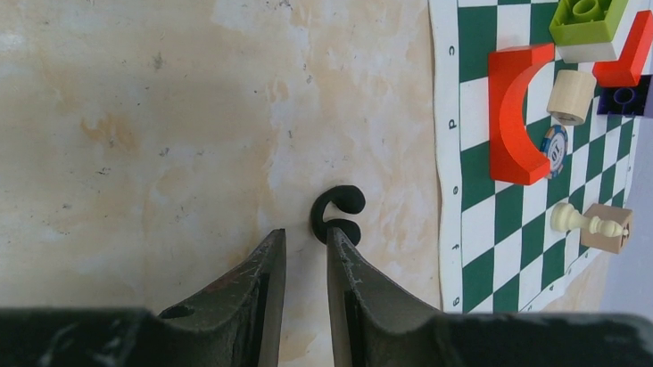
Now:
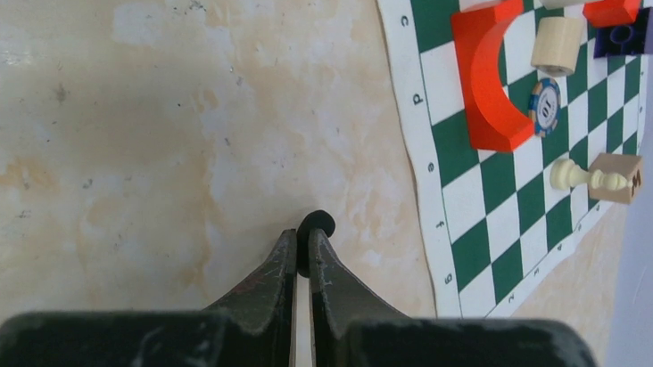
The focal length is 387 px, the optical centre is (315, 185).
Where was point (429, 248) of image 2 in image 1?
[443, 269]
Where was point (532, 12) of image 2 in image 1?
[553, 63]
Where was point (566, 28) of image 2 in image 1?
[581, 81]
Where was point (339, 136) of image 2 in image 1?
[383, 147]
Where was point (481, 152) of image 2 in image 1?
[497, 184]
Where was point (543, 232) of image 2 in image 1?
[539, 271]
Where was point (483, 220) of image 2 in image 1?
[491, 249]
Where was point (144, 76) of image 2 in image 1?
[231, 59]
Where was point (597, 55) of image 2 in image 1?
[600, 112]
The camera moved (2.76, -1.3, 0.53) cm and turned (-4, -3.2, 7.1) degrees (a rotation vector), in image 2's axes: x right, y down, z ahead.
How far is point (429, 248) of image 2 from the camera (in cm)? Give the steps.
Match in image 1: (443, 269)
Lens distortion: small
Without the rotation = (443, 269) rotated by (4, 3.2, -7.1) degrees = (474, 225)
Shift in x = 474 - 429 = 45 px
Pixels from centre = 474 - 315 = 159 px
Depth = (focal length * move right - pixels from centre * move ahead) / shift = (387 * 2.76 - 159 * 0.53) / 45 = (1068.12 - 84.27) / 45 = 983.85 / 45 = 21.9 cm
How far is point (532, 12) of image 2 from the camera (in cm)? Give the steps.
Match in image 1: (553, 63)
Lens distortion: small
Without the rotation = (553, 63) rotated by (4, 3.2, -7.1) degrees = (571, -5)
Shift in x = 571 - 532 = 39 px
Pixels from centre = 571 - 315 = 256 px
Depth = (focal length * move right - pixels from centre * move ahead) / shift = (387 * 2.76 - 256 * 0.53) / 39 = (1068.12 - 135.68) / 39 = 932.44 / 39 = 23.9 cm
